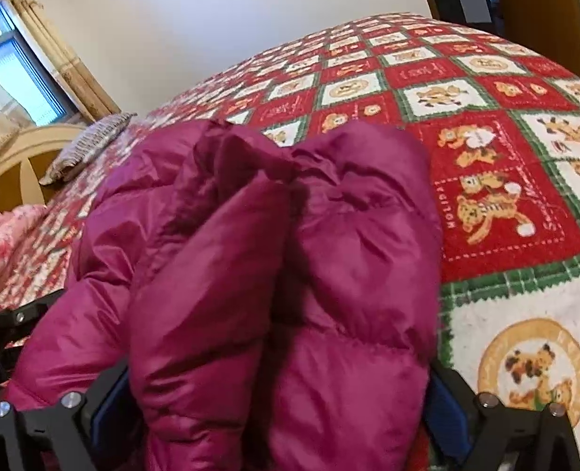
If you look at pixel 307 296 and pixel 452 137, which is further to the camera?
pixel 452 137

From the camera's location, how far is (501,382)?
2.80 inches

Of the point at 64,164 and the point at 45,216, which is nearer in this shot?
the point at 45,216

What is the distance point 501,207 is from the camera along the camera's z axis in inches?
4.69

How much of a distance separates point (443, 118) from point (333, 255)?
177 mm

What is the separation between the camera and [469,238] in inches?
4.63

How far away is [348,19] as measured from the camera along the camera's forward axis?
1.544 meters

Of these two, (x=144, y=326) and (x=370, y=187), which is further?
(x=370, y=187)

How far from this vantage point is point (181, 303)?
0.067 m

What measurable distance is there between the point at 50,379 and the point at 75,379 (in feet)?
0.043

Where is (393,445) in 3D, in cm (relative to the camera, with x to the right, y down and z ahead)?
(3.0, 5.7, 6.0)

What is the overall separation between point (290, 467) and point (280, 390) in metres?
0.025

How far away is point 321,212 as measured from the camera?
0.115 meters

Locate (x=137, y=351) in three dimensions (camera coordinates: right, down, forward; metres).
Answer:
(-0.040, 0.030, 0.064)

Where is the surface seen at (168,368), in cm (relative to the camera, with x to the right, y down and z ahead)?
(-3.0, 3.3, 6.2)

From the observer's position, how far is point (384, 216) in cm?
9.6

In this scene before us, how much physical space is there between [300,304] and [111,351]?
0.078m

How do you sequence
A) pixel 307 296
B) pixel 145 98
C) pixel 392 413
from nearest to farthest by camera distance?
pixel 392 413 < pixel 307 296 < pixel 145 98

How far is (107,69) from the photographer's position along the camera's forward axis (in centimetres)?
172.3

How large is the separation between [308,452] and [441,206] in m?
0.130

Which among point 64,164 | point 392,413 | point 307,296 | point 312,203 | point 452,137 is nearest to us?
point 392,413

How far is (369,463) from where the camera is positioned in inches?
2.27
